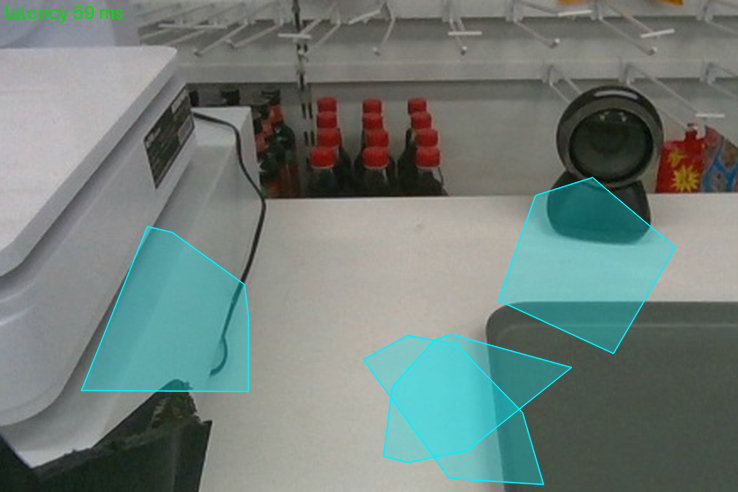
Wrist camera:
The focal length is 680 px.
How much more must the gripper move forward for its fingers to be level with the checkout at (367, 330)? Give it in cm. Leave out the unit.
32.7
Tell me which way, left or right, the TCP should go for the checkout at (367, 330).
left
